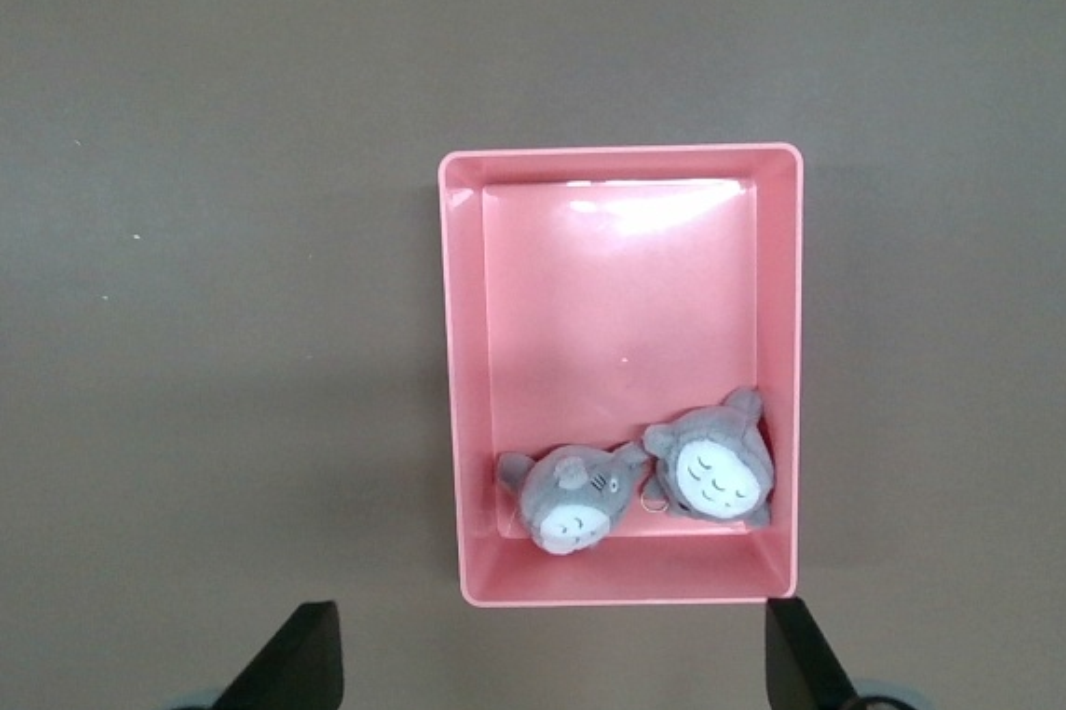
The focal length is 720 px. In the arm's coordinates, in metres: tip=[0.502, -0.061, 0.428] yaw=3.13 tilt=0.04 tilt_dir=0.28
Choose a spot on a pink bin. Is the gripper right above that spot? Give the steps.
Pink bin: pixel (623, 280)
Going straight down, the gripper lands at: (603, 354)
Gap right in the image ≈ 0.016 m
Gap up in the image ≈ 0.060 m
Image right, in the arm's axes = (cos(yaw), sin(yaw)) = (cos(3.13), sin(3.13)) = (-1.000, 0.012)
Image up, in the arm's axes = (-sin(yaw), cos(yaw)) = (-0.012, -1.000)
Move = gap right * image right + gap up * image up = 0.016 * (-1.000, 0.012) + 0.060 * (-0.012, -1.000) = (-0.017, -0.060) m
Target = tip + move = (0.502, -0.061) + (-0.017, -0.060) = (0.485, -0.121) m
Distance to move = sqrt((-0.017)^2 + (-0.060)^2) = 0.062 m
Lined up (within 0.02 m)? 0.062 >= 0.02, so no
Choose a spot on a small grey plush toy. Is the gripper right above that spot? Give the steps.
Small grey plush toy: pixel (714, 472)
Going straight down, the gripper lands at: (603, 354)
Gap right in the image ≈ 0.083 m
Gap up in the image ≈ -0.078 m
Image right, in the arm's axes = (cos(yaw), sin(yaw)) = (cos(3.13), sin(3.13)) = (-1.000, 0.012)
Image up, in the arm's axes = (-sin(yaw), cos(yaw)) = (-0.012, -1.000)
Move = gap right * image right + gap up * image up = 0.083 * (-1.000, 0.012) + (-0.078) * (-0.012, -1.000) = (-0.082, 0.079) m
Target = tip + move = (0.502, -0.061) + (-0.082, 0.079) = (0.420, 0.018) m
Distance to move = sqrt((-0.082)^2 + 0.079^2) = 0.114 m
Lined up (within 0.02 m)? 0.114 >= 0.02, so no
